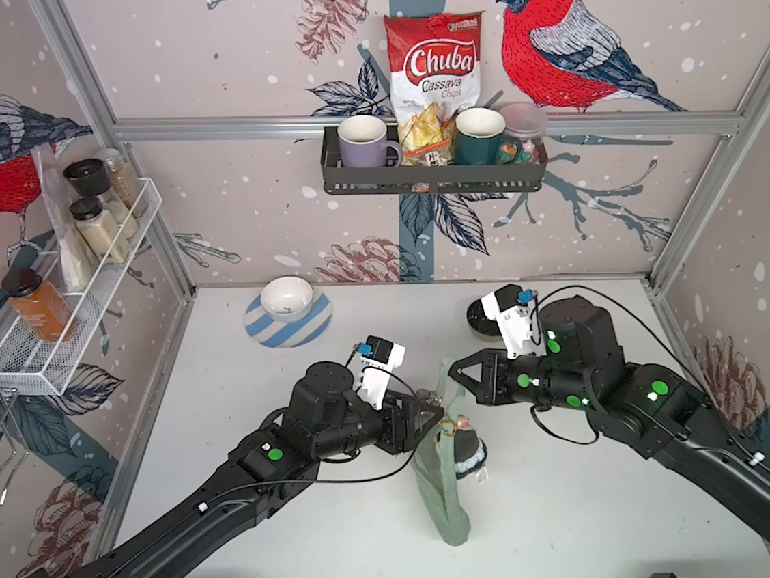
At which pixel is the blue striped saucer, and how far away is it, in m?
(268, 332), 1.133 m
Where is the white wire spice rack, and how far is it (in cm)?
(101, 242), 78.6 cm
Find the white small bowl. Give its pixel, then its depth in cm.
(287, 298), 116.2 cm
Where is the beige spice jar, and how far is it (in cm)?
(100, 231), 77.4 cm
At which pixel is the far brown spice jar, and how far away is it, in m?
(130, 190), 0.874 m
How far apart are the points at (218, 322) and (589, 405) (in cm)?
90.7
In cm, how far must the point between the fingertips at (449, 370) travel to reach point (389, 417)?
10.9
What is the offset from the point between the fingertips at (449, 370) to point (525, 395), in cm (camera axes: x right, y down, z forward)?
7.9, 2.1, -9.8
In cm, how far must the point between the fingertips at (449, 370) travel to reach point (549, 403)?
15.4
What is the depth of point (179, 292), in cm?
125.4
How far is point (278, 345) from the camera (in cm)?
111.0
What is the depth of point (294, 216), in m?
1.139
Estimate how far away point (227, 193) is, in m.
1.090
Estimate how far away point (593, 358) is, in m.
0.499
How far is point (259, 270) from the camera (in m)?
1.252
